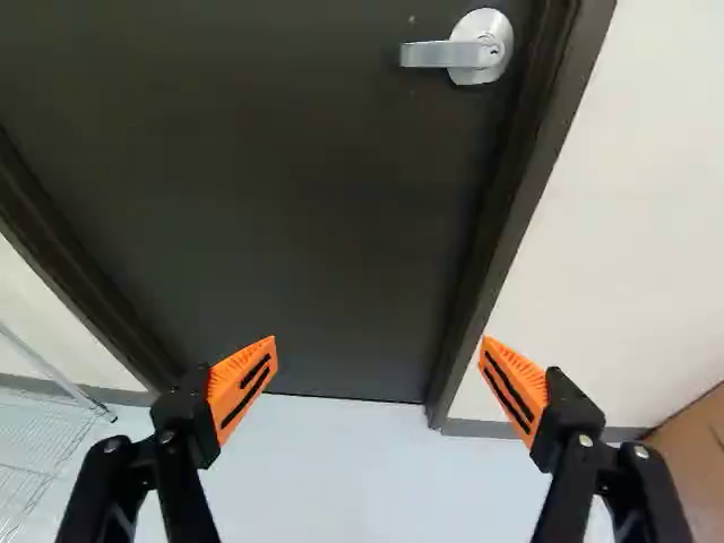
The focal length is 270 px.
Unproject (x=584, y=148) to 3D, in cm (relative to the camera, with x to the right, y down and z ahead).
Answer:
(30.0, -19.0, 37.6)

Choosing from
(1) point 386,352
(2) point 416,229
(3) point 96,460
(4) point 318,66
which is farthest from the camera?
(1) point 386,352

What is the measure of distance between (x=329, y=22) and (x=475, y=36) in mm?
189

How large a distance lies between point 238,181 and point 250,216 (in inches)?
2.80

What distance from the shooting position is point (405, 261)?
1.929 feet

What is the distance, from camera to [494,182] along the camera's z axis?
17.32 inches

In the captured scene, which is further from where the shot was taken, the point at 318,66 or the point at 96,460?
the point at 318,66

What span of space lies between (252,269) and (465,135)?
1.714 feet

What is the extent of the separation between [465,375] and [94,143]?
981 mm

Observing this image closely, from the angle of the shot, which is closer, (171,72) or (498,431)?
(171,72)

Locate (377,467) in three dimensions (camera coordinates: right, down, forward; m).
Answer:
(0.017, 0.590, 0.859)

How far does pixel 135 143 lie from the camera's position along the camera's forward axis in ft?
1.548

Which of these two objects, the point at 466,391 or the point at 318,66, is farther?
the point at 466,391

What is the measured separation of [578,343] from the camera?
64.8 cm

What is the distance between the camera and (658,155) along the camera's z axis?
372 millimetres

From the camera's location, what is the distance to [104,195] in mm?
545

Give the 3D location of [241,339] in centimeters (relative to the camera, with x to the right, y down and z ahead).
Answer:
(-40.6, 17.7, 83.9)

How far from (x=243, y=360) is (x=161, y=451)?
5.6 centimetres

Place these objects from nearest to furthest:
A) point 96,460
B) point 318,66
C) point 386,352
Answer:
point 96,460 < point 318,66 < point 386,352

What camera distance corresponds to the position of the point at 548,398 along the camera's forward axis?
12.2 cm

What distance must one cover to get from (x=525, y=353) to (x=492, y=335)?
0.391 feet

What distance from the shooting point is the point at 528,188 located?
0.380 meters

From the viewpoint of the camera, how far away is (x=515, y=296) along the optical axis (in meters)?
0.583
